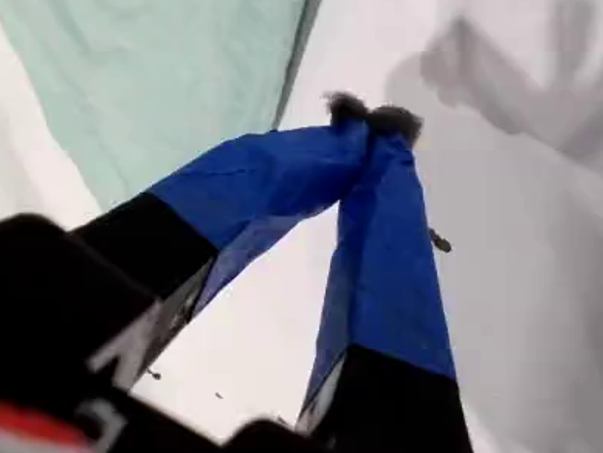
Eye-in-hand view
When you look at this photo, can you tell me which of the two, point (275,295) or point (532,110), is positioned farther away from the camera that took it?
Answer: point (275,295)
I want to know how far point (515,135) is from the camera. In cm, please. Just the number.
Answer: 16.0
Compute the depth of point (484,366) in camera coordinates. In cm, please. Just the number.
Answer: 18.4
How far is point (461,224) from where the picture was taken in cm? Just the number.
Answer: 17.8
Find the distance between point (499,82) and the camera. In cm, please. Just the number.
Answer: 15.9
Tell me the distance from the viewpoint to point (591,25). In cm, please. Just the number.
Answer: 14.0
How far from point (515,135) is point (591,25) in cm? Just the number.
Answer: 2.8
